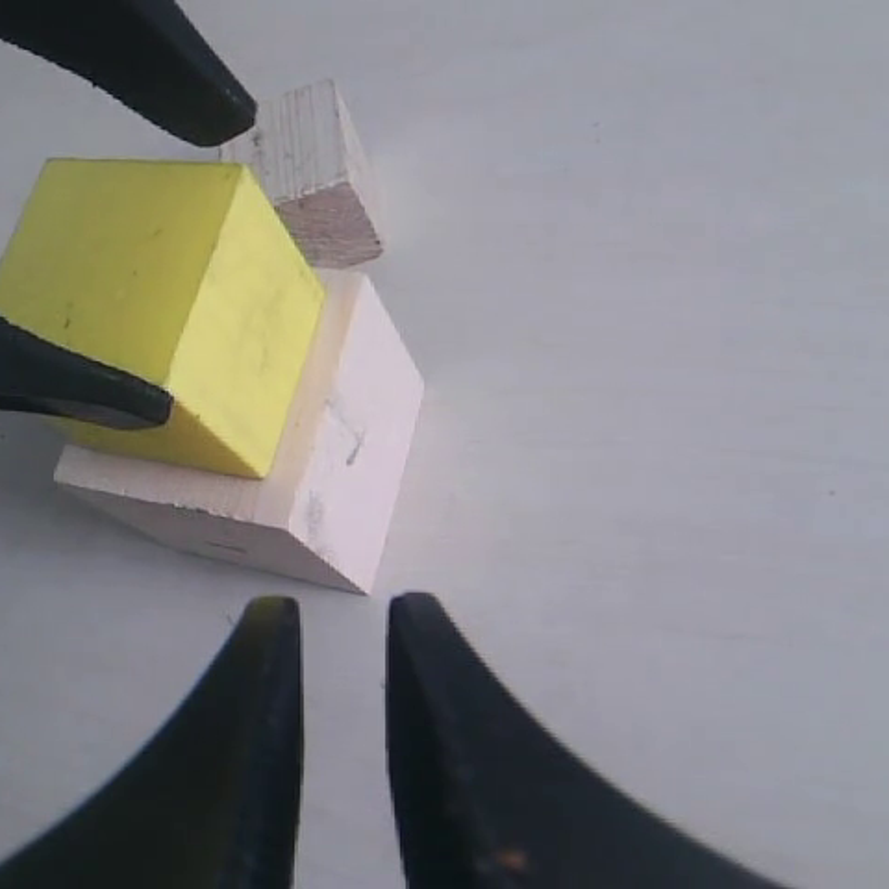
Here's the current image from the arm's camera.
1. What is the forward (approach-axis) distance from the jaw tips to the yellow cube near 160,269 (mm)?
111
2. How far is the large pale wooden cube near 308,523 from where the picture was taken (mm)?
257
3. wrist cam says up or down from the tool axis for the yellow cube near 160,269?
up
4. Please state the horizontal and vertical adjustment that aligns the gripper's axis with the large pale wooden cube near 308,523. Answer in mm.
left: 7, down: 46
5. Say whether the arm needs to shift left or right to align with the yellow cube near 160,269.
left
